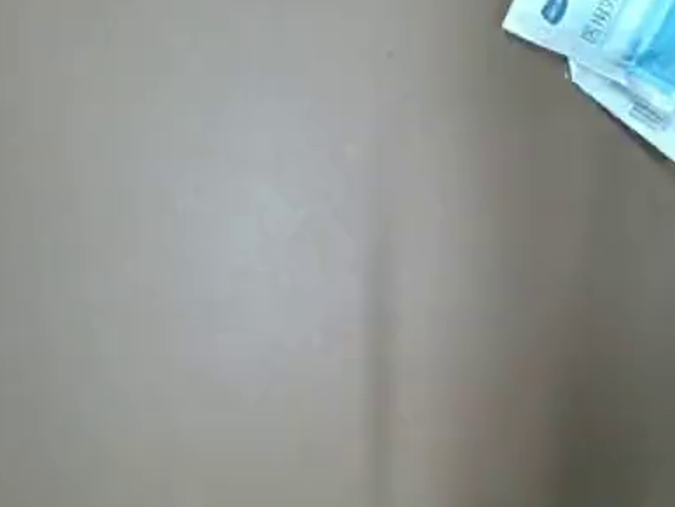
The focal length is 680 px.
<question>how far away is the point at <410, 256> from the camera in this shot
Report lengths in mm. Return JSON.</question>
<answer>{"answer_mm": 573}</answer>
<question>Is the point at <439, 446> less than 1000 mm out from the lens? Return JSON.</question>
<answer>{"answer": true}</answer>
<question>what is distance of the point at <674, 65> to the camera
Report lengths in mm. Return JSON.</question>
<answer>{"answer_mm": 494}</answer>
